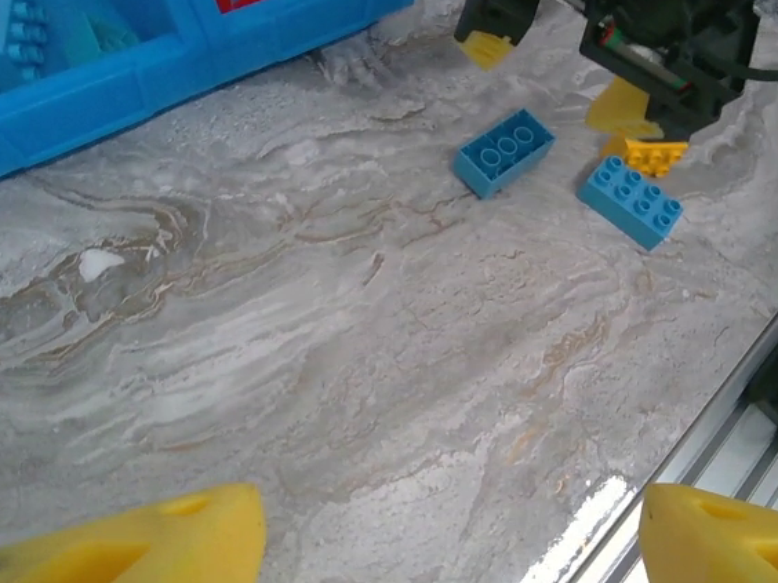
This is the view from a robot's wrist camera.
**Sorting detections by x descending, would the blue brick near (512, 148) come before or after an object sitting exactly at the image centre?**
before

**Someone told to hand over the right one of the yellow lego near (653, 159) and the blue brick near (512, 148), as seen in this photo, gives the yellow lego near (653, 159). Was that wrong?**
no

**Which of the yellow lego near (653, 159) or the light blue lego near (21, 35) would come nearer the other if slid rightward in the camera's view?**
the light blue lego

